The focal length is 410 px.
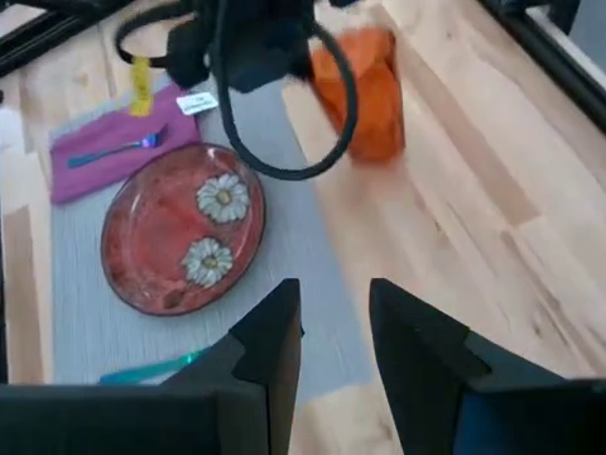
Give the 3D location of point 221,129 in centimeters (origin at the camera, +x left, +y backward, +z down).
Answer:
(10.7, -53.8, -12.8)

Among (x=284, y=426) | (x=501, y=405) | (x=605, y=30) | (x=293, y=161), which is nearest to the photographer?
(x=501, y=405)

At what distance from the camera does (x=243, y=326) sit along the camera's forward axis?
0.076 m

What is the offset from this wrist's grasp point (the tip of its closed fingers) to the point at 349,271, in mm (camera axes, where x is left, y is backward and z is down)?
(-38, -315, 26)

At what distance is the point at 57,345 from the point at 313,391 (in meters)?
0.321

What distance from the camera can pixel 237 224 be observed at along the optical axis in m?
0.465

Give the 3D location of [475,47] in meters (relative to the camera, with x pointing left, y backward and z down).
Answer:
(-0.204, -0.484, -0.213)

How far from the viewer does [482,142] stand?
437mm

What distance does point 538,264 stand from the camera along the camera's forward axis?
0.378 meters

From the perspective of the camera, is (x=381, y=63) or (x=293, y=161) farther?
(x=293, y=161)

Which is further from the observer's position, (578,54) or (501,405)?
(578,54)

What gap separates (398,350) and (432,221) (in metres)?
0.357

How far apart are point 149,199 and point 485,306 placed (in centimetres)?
40.0

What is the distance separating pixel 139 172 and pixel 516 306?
17.88 inches

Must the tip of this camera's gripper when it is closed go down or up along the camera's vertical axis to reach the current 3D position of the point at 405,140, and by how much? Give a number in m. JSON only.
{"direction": "up", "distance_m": 0.116}

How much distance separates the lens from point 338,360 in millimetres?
395

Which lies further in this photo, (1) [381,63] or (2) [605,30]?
(2) [605,30]

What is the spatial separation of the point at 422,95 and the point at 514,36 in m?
0.127

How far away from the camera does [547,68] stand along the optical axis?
0.448 m

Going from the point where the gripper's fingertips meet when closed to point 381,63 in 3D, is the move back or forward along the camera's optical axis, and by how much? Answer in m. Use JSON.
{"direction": "forward", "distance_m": 0.248}

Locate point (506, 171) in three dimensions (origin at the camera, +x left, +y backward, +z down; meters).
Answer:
(-0.208, -0.419, -0.057)

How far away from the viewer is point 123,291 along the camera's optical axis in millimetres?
464

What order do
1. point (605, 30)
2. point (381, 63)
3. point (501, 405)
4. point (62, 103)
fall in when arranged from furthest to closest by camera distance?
point (605, 30) > point (62, 103) > point (381, 63) > point (501, 405)

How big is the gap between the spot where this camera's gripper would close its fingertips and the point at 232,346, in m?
0.046

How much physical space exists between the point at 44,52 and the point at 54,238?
382 millimetres

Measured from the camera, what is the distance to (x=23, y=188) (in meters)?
0.602

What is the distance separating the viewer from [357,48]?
36.3 centimetres
